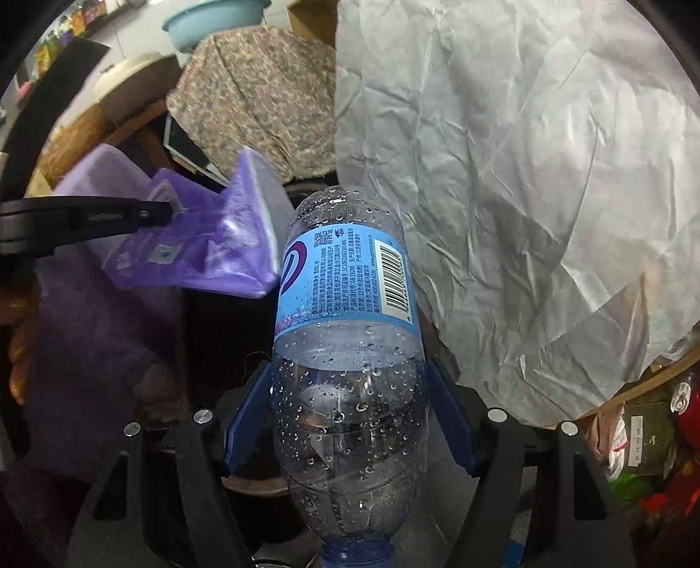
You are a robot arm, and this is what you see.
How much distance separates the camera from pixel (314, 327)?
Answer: That's 9.4cm.
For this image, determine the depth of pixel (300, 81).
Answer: Close to 55.2cm.
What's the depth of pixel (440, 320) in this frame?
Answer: About 57.0cm from the camera.
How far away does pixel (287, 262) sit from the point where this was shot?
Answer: About 12.1cm.
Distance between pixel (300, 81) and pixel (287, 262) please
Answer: Close to 72.1cm.
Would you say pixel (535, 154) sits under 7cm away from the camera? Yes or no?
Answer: No.
